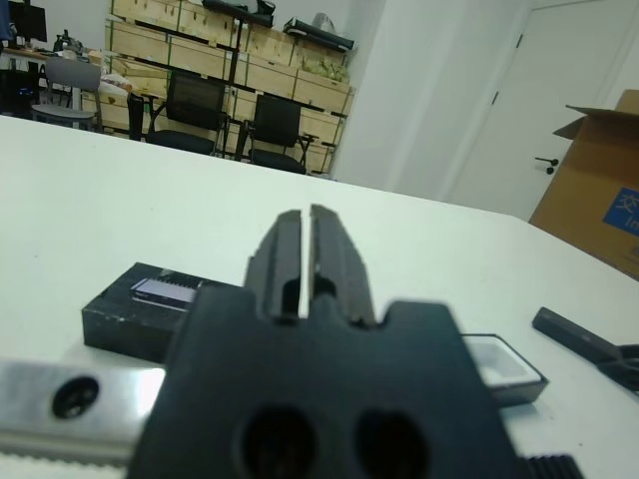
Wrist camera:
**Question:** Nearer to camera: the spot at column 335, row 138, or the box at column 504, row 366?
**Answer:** box at column 504, row 366

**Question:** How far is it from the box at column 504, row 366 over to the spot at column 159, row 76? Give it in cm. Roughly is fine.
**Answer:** 331

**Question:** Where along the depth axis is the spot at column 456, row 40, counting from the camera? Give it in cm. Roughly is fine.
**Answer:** 244

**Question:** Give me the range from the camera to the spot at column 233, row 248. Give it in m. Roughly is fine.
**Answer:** 0.31

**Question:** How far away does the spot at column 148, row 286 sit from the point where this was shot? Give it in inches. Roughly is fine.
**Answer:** 7

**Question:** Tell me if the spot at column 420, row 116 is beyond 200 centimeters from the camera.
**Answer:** yes

